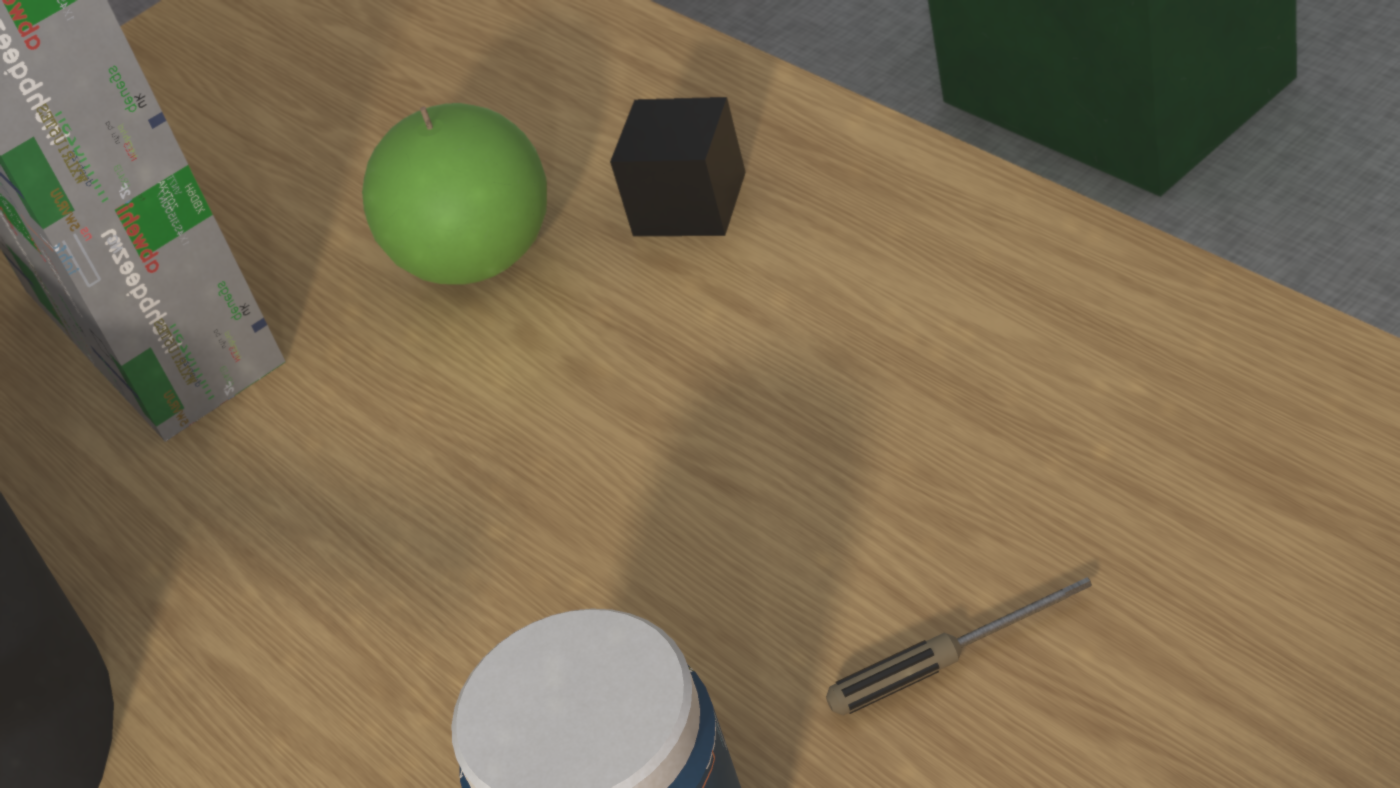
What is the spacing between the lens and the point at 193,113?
1024mm

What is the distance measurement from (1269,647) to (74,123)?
0.47 meters

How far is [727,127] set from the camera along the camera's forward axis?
86.8 centimetres

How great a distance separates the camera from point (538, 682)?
587 millimetres

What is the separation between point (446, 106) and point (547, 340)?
0.11 metres

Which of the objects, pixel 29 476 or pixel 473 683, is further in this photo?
pixel 29 476

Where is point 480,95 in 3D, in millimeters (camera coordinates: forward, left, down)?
(982, 107, -145)

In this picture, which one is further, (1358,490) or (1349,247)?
(1349,247)

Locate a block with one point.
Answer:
(678, 167)

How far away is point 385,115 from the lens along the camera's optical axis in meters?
0.99

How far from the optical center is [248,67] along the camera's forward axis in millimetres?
1043

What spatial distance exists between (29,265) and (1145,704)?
0.51m

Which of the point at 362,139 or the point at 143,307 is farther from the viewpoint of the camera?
the point at 362,139

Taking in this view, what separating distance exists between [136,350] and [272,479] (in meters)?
0.08

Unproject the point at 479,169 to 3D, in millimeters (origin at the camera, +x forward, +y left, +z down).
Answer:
(833, 91, -93)

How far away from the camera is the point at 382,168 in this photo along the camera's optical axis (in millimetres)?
842

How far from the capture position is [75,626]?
0.74 meters

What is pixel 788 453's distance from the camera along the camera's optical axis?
77.0cm
